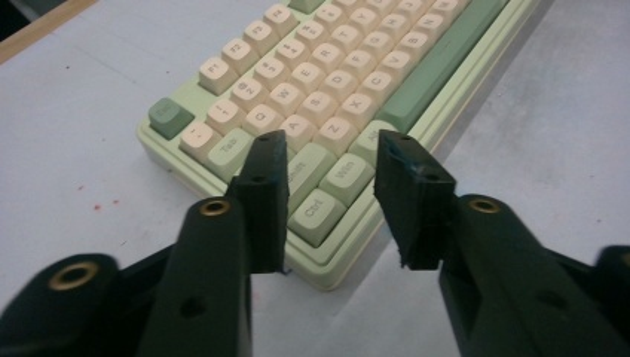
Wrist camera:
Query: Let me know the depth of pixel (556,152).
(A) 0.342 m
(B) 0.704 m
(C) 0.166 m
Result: C
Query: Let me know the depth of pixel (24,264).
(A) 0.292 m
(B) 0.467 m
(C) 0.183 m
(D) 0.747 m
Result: C
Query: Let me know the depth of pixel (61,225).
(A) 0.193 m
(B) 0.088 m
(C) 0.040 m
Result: A
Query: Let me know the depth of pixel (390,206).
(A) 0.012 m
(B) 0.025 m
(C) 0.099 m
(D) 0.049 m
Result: C
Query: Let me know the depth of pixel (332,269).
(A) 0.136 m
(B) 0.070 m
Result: A
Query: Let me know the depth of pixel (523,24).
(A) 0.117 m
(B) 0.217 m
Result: B
